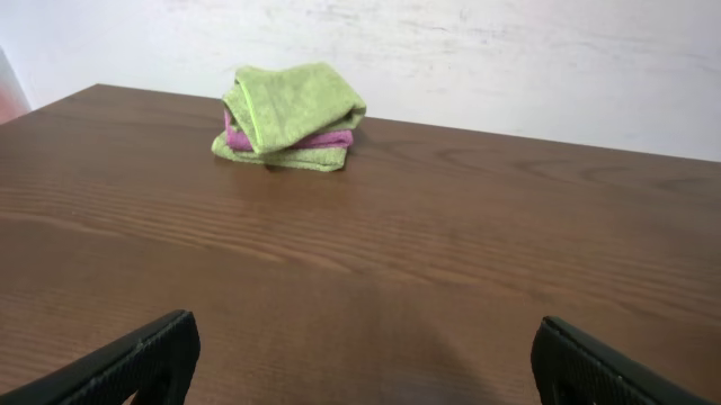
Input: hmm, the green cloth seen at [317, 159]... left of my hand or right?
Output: Pretty sure it's left.
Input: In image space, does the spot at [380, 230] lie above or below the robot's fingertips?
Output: In the photo, the spot at [380, 230] is above the robot's fingertips.
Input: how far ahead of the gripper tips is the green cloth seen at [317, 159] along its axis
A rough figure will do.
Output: Something like 14 inches.
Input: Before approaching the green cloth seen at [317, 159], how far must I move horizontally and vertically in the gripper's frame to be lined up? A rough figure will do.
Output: It's 2 inches to the left and 3 inches down.
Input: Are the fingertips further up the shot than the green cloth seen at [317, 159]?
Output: No.
